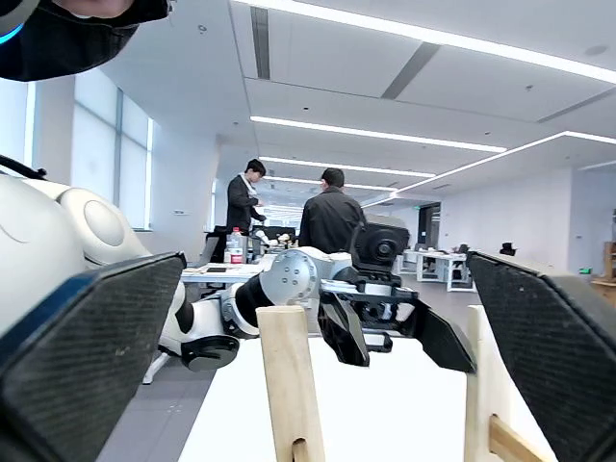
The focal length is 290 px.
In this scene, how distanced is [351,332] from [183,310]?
9.00 inches

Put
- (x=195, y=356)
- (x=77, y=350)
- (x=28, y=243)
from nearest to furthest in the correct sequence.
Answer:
(x=77, y=350) < (x=28, y=243) < (x=195, y=356)

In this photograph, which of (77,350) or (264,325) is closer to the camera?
(77,350)

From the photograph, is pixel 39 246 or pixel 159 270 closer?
pixel 159 270

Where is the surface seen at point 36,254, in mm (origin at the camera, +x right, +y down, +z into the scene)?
(-167, 6, 170)

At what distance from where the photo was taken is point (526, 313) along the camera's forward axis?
0.07 meters

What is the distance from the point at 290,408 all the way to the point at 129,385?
170 mm

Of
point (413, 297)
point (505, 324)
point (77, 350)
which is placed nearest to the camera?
point (77, 350)

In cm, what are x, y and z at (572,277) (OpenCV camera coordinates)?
(5.6, 0.7, 6.5)

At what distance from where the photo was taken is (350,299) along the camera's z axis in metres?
0.22

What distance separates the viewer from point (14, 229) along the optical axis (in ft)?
0.54

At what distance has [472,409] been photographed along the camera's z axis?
10.09 inches

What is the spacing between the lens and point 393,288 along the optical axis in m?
0.23

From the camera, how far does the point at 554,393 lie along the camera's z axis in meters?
0.06

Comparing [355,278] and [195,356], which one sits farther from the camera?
[195,356]

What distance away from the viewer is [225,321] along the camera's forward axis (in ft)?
1.18

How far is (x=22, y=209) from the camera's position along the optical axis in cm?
17.3

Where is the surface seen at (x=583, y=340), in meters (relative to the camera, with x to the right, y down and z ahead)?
(0.048, 0.018, 0.053)

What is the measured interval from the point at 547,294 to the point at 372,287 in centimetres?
16.6

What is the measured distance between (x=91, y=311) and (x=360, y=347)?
0.14 meters

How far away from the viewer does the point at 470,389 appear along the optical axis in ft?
0.86

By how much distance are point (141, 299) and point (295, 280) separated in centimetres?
23.9

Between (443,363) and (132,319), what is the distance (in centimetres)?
19.1
